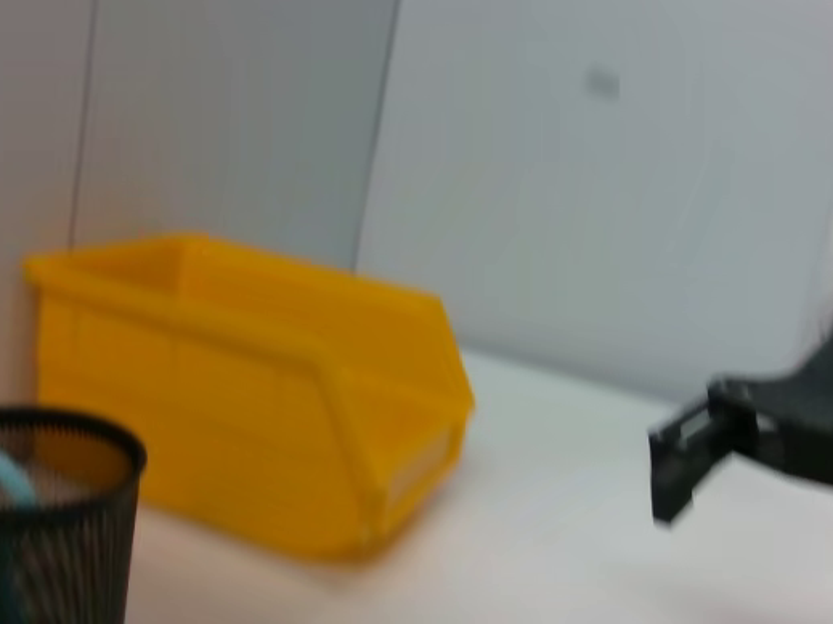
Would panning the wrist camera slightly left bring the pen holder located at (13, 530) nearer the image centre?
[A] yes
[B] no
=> A
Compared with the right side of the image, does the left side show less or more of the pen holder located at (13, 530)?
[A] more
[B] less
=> A
